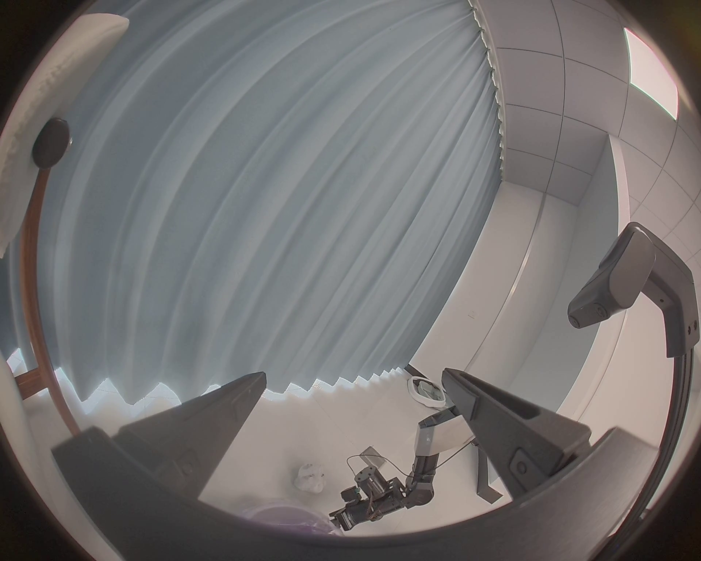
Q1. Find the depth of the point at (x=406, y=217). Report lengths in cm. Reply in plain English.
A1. From the viewpoint of this photo, the point at (x=406, y=217) is 82.0 centimeters away.

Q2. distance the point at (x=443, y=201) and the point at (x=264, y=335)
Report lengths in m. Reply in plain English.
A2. In the real scene, the point at (x=443, y=201) and the point at (x=264, y=335) are separated by 1.103 meters, point to point.

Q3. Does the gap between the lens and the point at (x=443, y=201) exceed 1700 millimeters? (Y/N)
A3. N

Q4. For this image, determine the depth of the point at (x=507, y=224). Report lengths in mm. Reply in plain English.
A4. The estimated depth of the point at (x=507, y=224) from the camera is 1748 millimeters.

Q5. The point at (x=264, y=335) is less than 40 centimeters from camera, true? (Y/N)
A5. N

